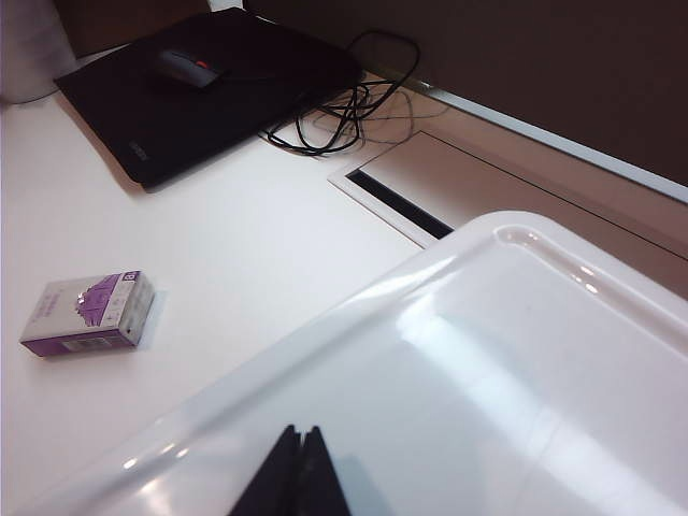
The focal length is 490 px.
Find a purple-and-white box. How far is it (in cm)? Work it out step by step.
Pixel: (99, 312)
Opposite edges: (82, 278), (90, 349)
Span in pixels = √((90 − 82)² + (349 − 278)²) = 71 px
Actual span ≈ 5.4 cm
Depth = focal length × actual span ÷ span in pixels = 490 × 5.4 ÷ 71 = 37.3 cm
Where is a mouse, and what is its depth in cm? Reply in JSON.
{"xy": [177, 65], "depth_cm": 58.3}
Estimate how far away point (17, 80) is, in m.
0.683
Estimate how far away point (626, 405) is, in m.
0.235
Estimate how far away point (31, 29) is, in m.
0.657
